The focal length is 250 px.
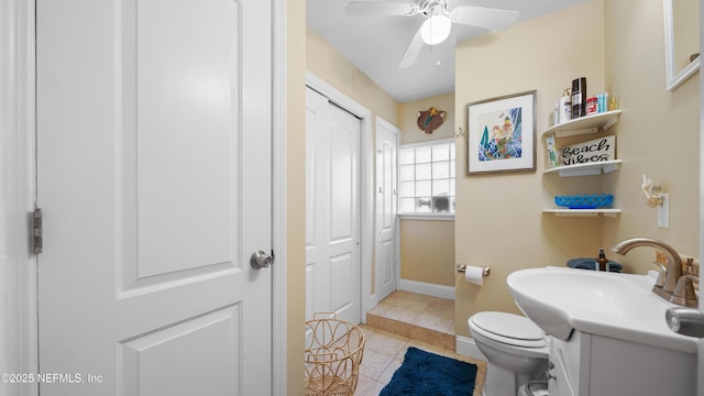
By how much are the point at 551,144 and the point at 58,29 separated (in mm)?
2217

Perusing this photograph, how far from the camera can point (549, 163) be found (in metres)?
1.68

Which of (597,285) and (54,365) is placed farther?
(597,285)

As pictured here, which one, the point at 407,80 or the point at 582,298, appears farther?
the point at 407,80

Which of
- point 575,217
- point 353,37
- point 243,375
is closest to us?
point 243,375

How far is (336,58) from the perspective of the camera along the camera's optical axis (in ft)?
6.81

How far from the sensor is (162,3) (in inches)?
28.2

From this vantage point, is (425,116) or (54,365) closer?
(54,365)

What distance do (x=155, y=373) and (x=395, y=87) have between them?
9.18 ft

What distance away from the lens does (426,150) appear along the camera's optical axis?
3.02 meters

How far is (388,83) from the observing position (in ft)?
8.56

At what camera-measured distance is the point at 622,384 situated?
59 centimetres

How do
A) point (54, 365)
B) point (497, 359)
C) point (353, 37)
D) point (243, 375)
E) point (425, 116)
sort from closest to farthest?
point (54, 365) < point (243, 375) < point (497, 359) < point (353, 37) < point (425, 116)

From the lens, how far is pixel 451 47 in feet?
6.72

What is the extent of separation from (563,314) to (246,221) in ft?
3.27

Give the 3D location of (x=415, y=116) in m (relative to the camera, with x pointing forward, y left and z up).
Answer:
(3.04, -0.76, 0.98)

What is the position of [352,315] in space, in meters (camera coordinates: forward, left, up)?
(2.32, -0.01, -1.08)

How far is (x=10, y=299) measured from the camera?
49 cm

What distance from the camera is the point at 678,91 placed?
34.8 inches

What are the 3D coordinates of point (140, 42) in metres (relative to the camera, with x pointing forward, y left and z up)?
(0.67, 0.56, 0.41)

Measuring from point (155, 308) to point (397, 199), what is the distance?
264 cm

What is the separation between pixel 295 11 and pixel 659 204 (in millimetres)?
1644

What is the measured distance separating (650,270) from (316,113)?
1959mm
